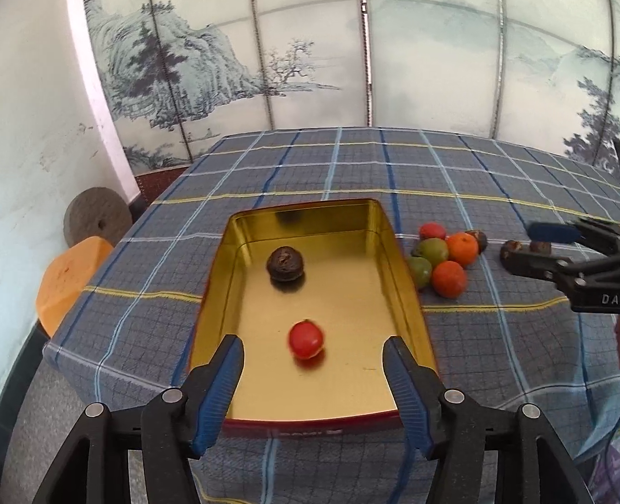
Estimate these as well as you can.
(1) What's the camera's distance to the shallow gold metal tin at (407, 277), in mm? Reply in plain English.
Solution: About 230 mm.
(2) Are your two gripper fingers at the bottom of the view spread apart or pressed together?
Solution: Spread apart.
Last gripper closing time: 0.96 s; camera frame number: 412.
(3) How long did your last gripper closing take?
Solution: 0.96 s.
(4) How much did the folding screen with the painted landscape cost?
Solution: I can't tell its price from the photo.
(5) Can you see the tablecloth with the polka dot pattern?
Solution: There is a tablecloth, but it has a pattern of crossing lines rather than polka dots.
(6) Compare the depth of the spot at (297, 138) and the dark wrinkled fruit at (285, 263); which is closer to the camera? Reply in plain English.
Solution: The dark wrinkled fruit at (285, 263) is nearer.
